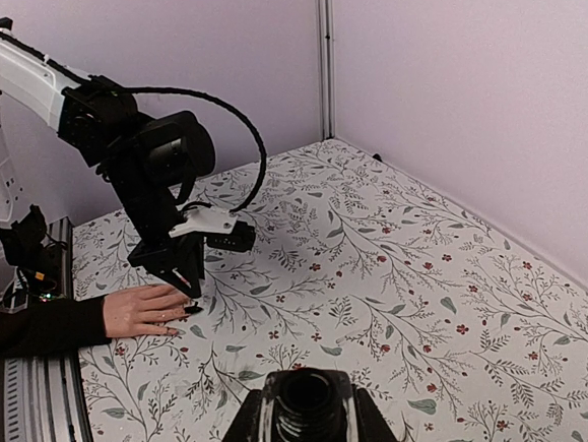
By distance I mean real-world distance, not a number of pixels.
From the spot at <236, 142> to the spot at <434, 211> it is 50.1 centimeters.
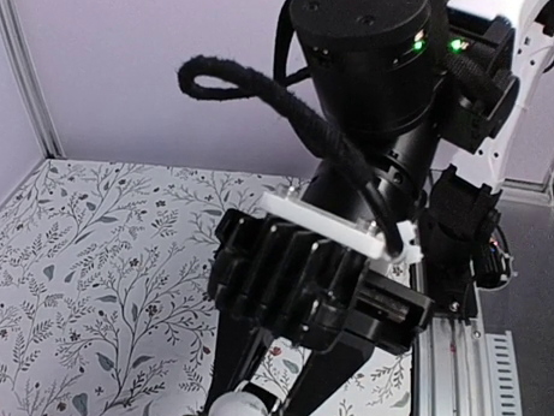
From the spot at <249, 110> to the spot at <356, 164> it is 61.1 centimeters.
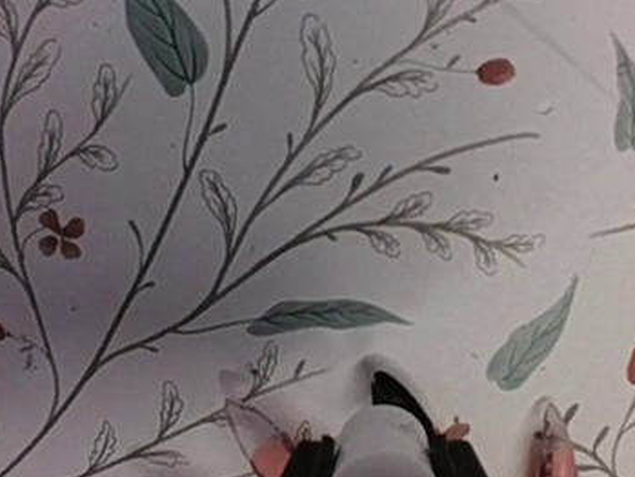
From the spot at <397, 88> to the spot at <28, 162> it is 8.2 centimeters.
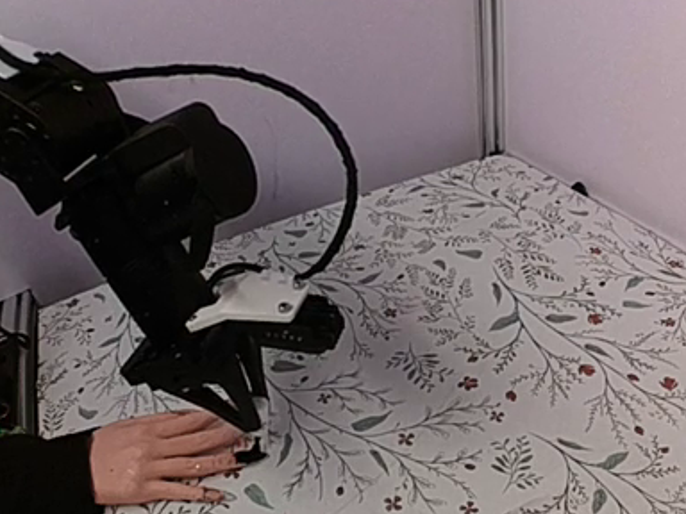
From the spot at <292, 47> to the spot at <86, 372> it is 47.9 centimeters.
